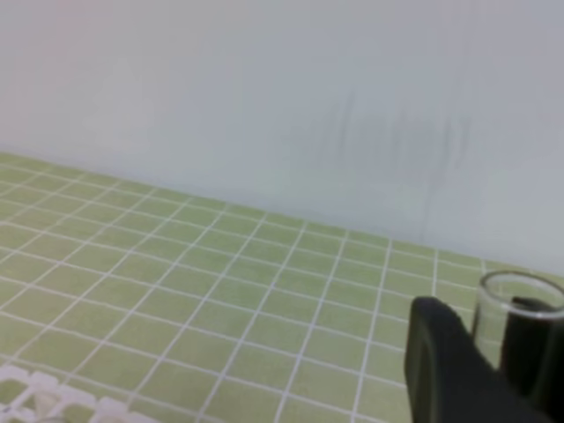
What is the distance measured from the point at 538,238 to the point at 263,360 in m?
0.317

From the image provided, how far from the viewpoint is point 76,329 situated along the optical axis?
0.402 metres

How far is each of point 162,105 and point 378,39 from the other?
0.243m

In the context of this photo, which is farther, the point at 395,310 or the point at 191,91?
the point at 191,91

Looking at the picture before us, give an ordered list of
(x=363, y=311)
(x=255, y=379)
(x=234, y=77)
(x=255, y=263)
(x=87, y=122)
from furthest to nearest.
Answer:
1. (x=87, y=122)
2. (x=234, y=77)
3. (x=255, y=263)
4. (x=363, y=311)
5. (x=255, y=379)

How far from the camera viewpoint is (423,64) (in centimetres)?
50.0

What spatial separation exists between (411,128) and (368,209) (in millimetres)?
97

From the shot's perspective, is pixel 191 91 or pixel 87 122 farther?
pixel 87 122

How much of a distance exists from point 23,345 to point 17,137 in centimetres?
37.7

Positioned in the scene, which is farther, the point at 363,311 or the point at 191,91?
the point at 191,91

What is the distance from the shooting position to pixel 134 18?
55.8cm

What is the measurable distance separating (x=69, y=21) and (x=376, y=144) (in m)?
0.354

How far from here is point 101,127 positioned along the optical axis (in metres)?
0.631

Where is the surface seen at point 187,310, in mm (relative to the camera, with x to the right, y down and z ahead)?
(-69, 68, 433)

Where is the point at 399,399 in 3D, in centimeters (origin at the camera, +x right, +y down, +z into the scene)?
(8.7, 11.8, 36.8)

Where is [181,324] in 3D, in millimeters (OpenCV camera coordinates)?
(-71, 76, 418)

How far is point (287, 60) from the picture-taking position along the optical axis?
1.750 feet

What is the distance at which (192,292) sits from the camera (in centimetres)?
45.6

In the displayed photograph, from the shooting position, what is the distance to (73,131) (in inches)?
25.40

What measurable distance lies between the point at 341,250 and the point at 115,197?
0.848 ft

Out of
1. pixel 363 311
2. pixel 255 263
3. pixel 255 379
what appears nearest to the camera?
pixel 255 379

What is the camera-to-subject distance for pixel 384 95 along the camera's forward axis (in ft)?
1.714

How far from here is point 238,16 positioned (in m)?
0.527
